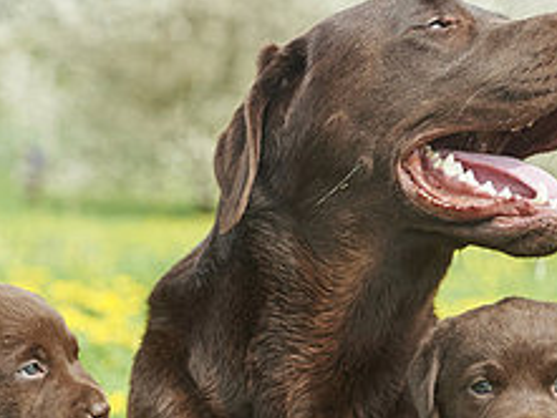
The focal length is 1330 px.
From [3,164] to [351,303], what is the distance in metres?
67.3

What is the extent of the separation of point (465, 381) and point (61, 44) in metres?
33.6

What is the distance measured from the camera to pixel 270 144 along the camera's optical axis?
3056 mm

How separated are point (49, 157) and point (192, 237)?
22.7 metres

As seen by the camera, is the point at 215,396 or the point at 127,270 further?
the point at 127,270

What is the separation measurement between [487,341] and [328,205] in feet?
1.55

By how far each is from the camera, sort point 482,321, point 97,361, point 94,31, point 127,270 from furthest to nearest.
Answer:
point 94,31
point 127,270
point 97,361
point 482,321

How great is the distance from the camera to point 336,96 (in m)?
3.00

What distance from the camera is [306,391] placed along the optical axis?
9.65ft

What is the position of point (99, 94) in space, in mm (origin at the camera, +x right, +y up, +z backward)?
(-4594, 2945, -35050)

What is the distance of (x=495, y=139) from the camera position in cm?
310

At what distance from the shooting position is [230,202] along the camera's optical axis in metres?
2.93

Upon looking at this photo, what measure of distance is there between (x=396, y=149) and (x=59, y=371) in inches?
36.3

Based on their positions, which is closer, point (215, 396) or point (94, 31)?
point (215, 396)

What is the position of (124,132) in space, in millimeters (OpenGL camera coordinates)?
(-3957, 1976, -35042)

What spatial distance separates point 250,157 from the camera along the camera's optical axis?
9.65 feet

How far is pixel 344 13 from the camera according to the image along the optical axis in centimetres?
311

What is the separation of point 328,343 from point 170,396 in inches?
14.6

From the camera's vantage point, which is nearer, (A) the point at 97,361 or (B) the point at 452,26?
(B) the point at 452,26

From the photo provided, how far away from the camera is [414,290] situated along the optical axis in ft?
10.0

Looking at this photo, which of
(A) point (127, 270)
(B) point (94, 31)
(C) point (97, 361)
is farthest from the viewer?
(B) point (94, 31)

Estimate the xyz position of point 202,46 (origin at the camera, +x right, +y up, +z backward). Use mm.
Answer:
(-1867, 4054, -33795)

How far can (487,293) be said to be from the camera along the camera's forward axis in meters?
8.21
